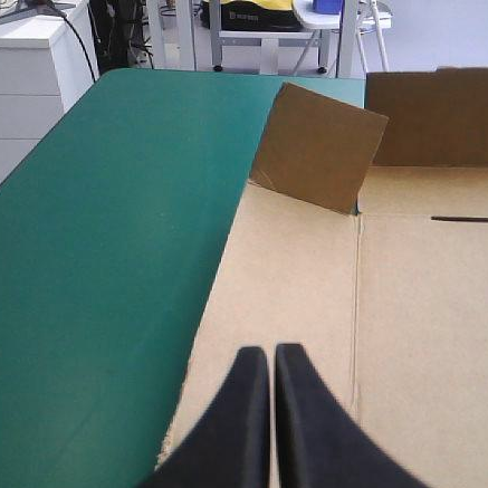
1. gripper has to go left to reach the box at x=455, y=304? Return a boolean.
false
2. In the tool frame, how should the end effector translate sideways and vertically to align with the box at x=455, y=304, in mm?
right by 133 millimetres, down by 108 millimetres
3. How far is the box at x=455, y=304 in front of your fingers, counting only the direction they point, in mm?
246 millimetres
